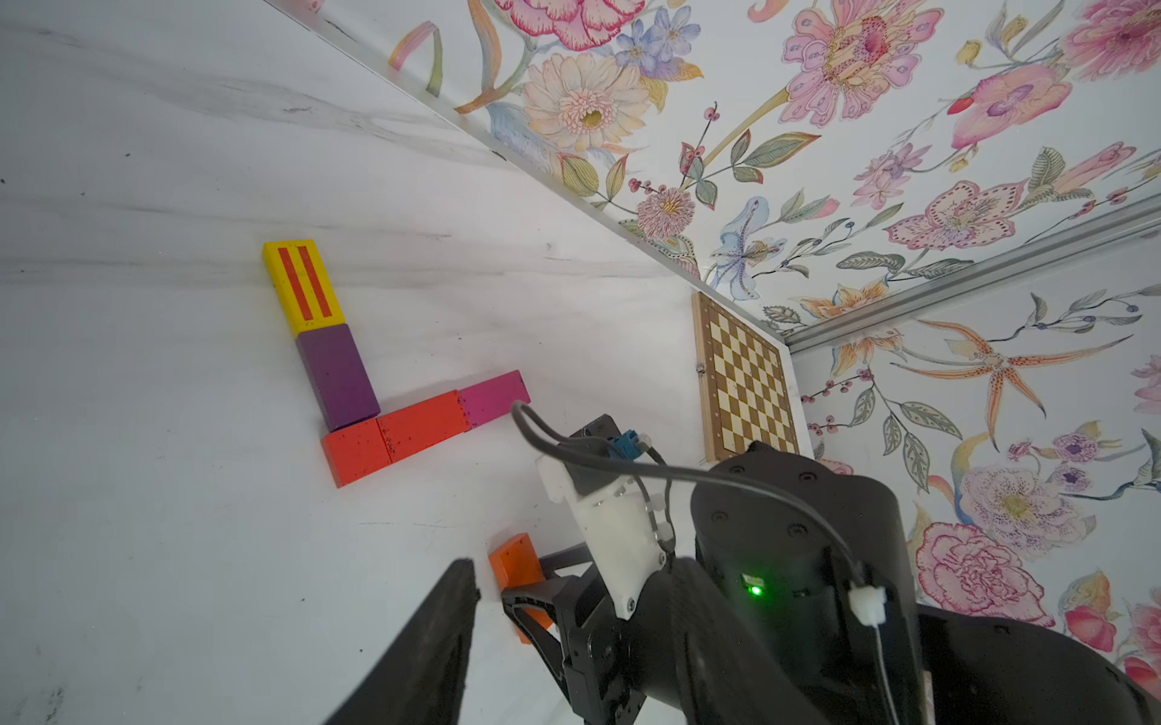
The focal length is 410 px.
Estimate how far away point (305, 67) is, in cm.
32.1
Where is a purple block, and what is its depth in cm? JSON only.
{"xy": [337, 376], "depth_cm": 25.2}
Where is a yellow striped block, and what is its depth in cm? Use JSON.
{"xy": [303, 286], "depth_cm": 25.6}
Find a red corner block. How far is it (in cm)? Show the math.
Pixel: (356, 453)
Endpoints: (348, 427), (365, 476)
Span in the image = sqrt((365 - 348)^2 + (476 - 427)^2) = 52 px
Real span: about 3.0 cm
Depth = focal length * real span / span in the image = 410 * 3.0 / 52 = 23.7 cm
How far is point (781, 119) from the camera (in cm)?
47.3
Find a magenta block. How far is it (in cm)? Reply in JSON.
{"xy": [495, 396], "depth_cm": 32.0}
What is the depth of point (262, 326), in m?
0.25
